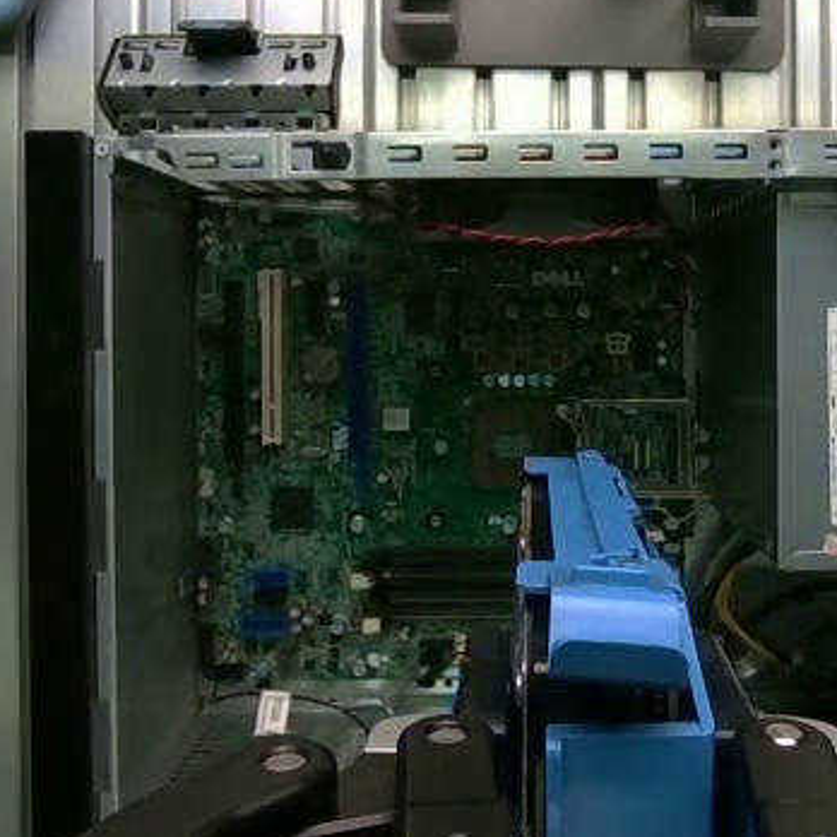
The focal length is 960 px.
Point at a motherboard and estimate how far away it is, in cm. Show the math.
Pixel: (388, 364)
Opposite edges: (200, 446), (693, 446)
Size in the image = 693 - 200 = 493 px
Physical size ≈ 24.2 cm
Distance from the camera = focal length × physical size / size in the image = 960 × 24.2 / 493 = 47.1 cm
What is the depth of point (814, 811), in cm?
9.6
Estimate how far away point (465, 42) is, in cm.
48.4
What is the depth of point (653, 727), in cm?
11.9
